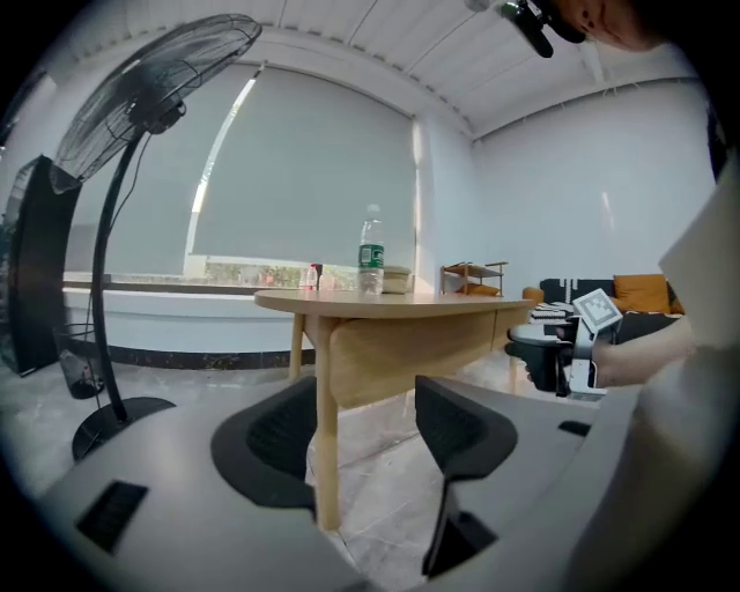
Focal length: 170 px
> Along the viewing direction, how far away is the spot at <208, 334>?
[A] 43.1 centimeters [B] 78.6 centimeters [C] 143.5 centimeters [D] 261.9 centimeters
[B]
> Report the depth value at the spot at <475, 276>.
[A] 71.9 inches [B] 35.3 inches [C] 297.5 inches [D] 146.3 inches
[A]
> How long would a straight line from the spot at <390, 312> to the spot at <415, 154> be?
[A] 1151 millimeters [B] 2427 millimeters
[B]
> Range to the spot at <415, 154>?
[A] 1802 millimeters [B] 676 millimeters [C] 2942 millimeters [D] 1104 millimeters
[A]
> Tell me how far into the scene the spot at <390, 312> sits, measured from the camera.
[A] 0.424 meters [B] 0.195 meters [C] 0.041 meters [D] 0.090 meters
[B]
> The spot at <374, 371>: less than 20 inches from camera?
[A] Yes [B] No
[A]
